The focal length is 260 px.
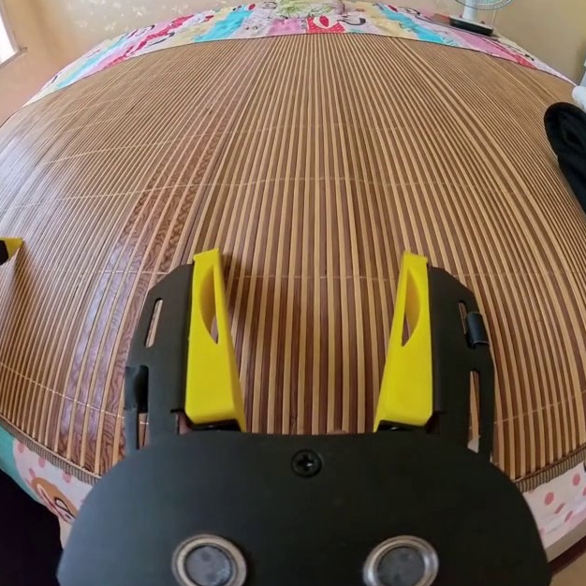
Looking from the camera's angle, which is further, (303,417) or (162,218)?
(162,218)

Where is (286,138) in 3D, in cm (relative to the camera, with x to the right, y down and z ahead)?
(-0.7, -15.0, 22.8)

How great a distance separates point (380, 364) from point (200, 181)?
0.199m

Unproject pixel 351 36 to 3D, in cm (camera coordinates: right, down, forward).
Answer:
(13.1, -59.4, 41.7)

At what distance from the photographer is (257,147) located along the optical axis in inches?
8.79

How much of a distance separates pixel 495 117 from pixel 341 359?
0.382 meters

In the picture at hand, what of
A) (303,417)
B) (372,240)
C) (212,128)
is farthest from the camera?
(212,128)

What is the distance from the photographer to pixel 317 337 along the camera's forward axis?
140 millimetres

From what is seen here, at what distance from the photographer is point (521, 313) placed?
0.435 feet

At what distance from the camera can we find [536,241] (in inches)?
6.13

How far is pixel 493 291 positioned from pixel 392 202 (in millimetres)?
99

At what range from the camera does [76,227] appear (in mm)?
196

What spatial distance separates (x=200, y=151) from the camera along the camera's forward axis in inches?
8.98

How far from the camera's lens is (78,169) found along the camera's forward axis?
0.241 meters

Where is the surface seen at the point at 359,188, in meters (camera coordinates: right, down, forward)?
(0.053, -0.081, 0.191)

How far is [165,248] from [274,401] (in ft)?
0.421

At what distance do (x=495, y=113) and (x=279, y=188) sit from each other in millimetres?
342

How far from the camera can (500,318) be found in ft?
0.438

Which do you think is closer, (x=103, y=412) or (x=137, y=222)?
(x=103, y=412)

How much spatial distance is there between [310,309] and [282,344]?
0.083 ft

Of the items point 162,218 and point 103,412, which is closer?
point 103,412

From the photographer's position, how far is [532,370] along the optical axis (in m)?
0.116

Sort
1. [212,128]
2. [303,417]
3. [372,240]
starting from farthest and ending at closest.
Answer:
1. [212,128]
2. [372,240]
3. [303,417]
